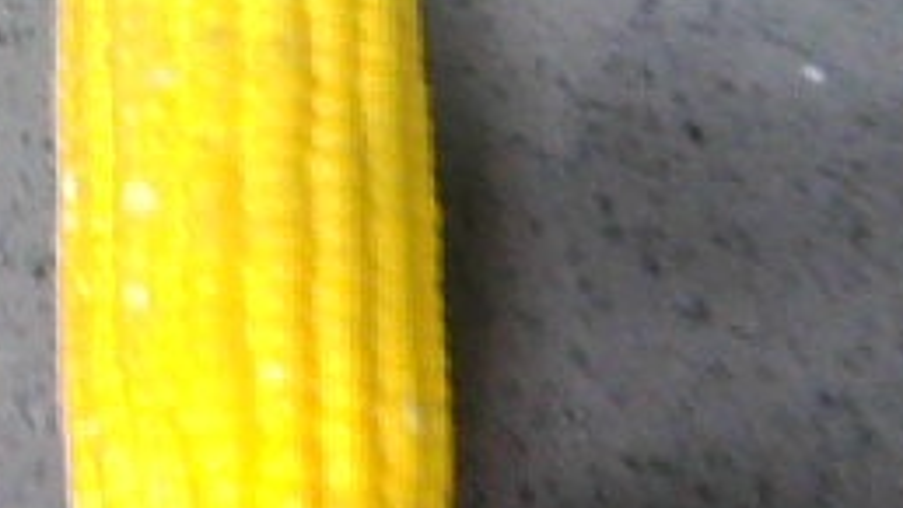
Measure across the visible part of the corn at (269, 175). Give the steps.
Real size: about 4.8 cm
Edge pixels: (62, 178), (433, 173)
Apparent size = sqrt((433 - 62)^2 + (178 - 173)^2) = 371 px
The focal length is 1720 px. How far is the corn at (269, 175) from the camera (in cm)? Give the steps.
Depth = focal length * real size / apparent size = 1720 * 4.8 / 371 = 22.3 cm
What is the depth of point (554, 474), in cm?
25.1
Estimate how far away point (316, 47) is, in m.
0.215
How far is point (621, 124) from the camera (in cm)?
25.6
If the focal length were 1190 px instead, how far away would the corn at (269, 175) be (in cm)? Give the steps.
Depth = focal length * real size / apparent size = 1190 * 4.8 / 371 = 15.4 cm
